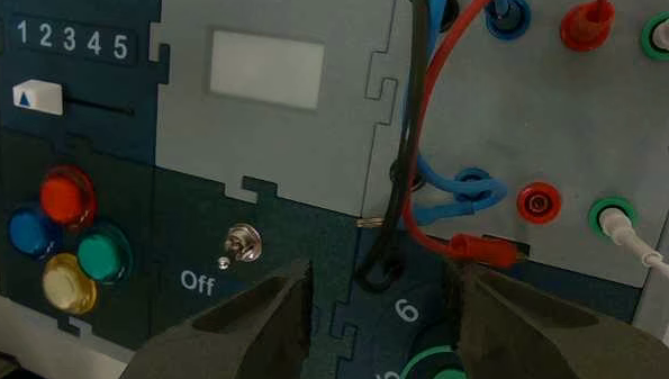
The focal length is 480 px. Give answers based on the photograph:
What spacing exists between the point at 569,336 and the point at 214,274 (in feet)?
0.55

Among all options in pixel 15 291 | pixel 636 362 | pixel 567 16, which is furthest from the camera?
pixel 15 291

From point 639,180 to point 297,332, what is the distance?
0.381ft

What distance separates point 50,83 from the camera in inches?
8.77

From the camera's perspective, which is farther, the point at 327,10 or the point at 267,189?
the point at 267,189

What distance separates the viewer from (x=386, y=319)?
0.19 meters

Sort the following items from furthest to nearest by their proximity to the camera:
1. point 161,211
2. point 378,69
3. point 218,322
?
point 161,211
point 378,69
point 218,322

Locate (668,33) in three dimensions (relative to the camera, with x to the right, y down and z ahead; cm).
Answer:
(9.1, -4.3, 12.7)

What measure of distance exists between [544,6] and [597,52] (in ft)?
0.07

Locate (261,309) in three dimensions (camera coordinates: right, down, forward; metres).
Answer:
(-0.015, 0.025, 0.100)

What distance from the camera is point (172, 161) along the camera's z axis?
213 mm

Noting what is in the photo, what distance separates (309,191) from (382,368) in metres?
0.08

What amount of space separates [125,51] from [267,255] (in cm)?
10.9

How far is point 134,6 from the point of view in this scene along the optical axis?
204 mm

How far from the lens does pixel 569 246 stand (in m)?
0.16

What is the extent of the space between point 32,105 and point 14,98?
0.04 meters

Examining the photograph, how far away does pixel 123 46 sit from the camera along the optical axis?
21.1cm

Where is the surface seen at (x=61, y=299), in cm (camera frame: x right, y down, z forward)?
(-14.0, 5.7, 24.6)

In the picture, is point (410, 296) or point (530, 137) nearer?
point (530, 137)

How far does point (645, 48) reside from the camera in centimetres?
13.9

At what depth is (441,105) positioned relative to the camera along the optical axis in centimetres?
16.6

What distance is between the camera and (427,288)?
0.595 ft

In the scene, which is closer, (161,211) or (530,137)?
(530,137)
